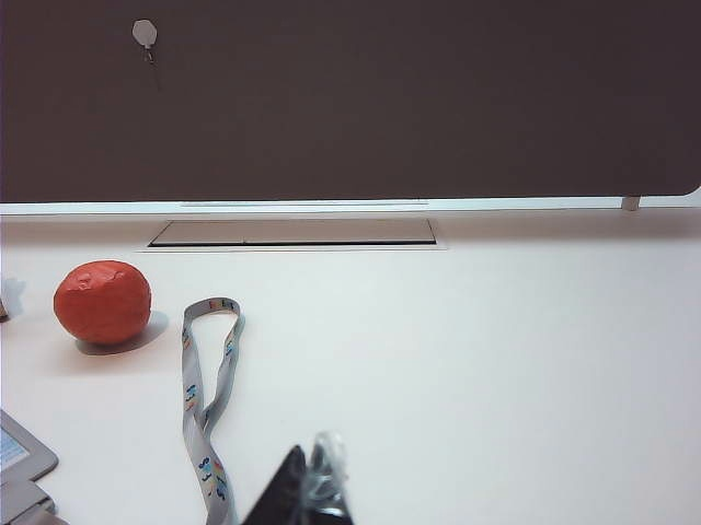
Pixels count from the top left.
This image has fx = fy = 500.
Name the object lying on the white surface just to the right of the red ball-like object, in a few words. a grey patterned strap
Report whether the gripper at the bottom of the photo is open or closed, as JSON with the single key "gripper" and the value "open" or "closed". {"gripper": "closed"}
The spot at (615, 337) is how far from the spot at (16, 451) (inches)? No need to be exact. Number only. 18
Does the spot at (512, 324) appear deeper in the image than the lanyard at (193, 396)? yes
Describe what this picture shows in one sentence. A dark gripper tip reaches in from the bottom over a white surface holding a round red object, a looped grey strap with a colourful pattern and part of a grey object at the left edge, with a dark panel behind.
